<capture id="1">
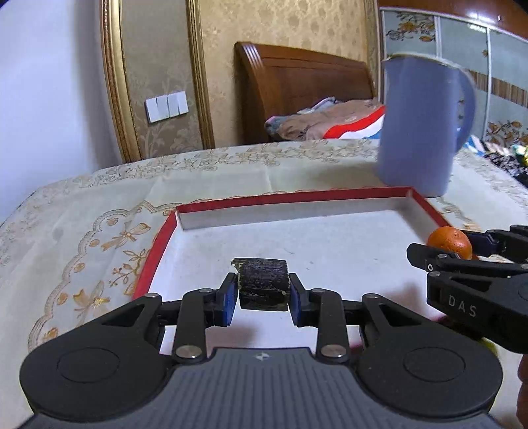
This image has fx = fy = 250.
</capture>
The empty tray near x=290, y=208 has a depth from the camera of 304 millimetres.
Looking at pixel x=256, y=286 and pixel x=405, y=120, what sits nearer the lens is pixel x=256, y=286.
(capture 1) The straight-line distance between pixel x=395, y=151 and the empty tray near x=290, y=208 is 218 millimetres.
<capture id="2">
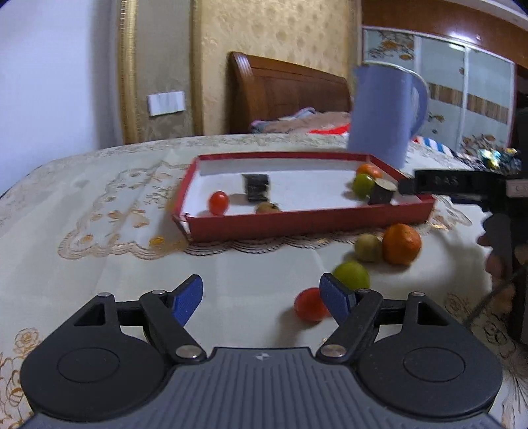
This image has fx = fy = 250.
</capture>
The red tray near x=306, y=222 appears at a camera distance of 250 millimetres.
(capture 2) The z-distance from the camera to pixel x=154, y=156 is 514 millimetres.
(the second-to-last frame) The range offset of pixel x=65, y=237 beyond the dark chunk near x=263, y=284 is 178 millimetres.
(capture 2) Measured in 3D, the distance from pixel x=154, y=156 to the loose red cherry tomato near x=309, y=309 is 495 millimetres.
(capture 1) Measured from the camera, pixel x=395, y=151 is 357 millimetres away.
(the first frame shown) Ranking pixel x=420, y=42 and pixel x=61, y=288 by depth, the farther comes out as pixel x=420, y=42.
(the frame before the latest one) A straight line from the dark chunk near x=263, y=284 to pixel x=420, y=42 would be 3839 millimetres long.
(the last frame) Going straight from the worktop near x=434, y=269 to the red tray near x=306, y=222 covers 150 millimetres.
